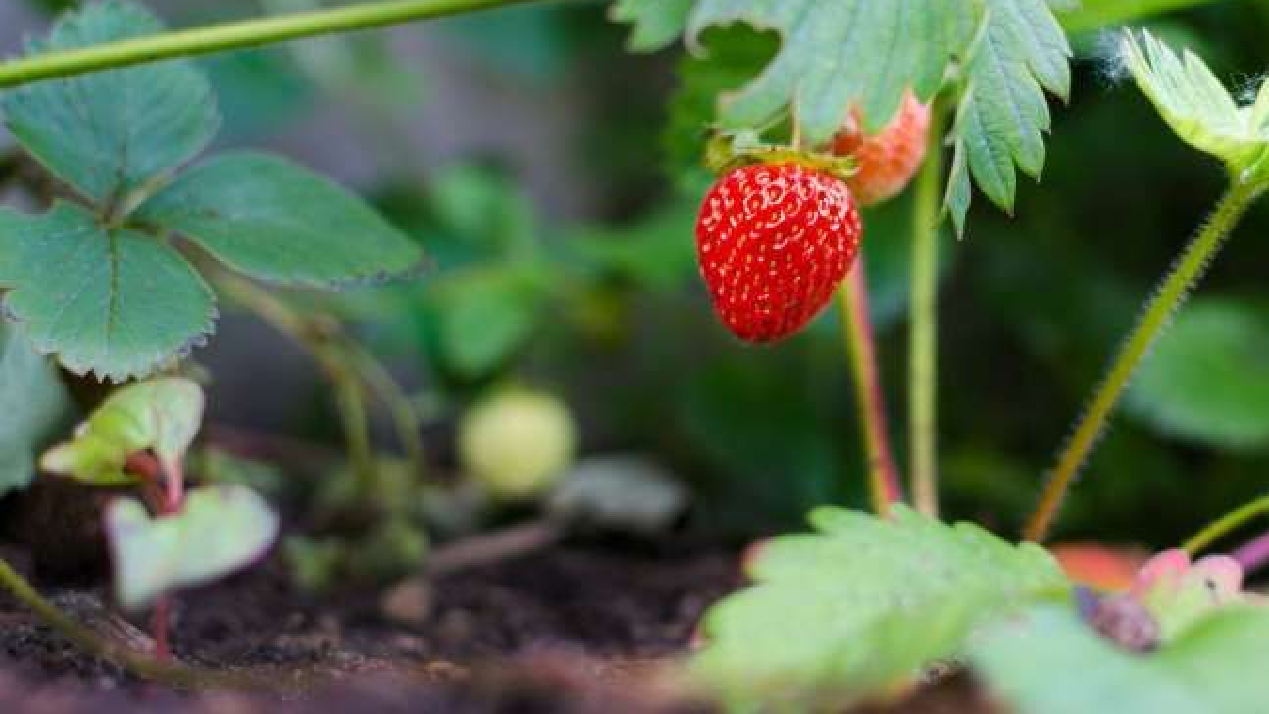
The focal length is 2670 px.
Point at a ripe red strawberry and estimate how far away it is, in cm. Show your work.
Pixel: (775, 246)
Edges: (740, 336), (807, 167)
Size in pixels = √((807 − 740)² + (336 − 167)²) = 182 px
Real size ≈ 2.6 cm
Distance from the camera = focal length × real size / size in pixels = 2670 × 2.6 / 182 = 38.1 cm
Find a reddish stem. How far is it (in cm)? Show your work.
Pixel: (869, 393)
Edges: (856, 259), (887, 512)
Size in pixels = √((887 − 856)² + (512 − 259)²) = 255 px
Real size ≈ 4.4 cm
Distance from the camera = focal length × real size / size in pixels = 2670 × 4.4 / 255 = 46.1 cm
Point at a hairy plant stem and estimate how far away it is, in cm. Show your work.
Pixel: (922, 328)
Edges: (922, 512), (938, 104)
Size in pixels = √((938 − 922)² + (512 − 104)²) = 408 px
Real size ≈ 7.1 cm
Distance from the camera = focal length × real size / size in pixels = 2670 × 7.1 / 408 = 46.5 cm
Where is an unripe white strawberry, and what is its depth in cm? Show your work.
Pixel: (516, 444)
Edges: (457, 458), (575, 430)
Size in pixels = √((575 − 457)² + (458 − 430)²) = 121 px
Real size ≈ 2.5 cm
Distance from the camera = focal length × real size / size in pixels = 2670 × 2.5 / 121 = 55.2 cm
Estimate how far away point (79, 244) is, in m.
0.40
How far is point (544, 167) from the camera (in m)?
0.71
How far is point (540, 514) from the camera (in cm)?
56.3
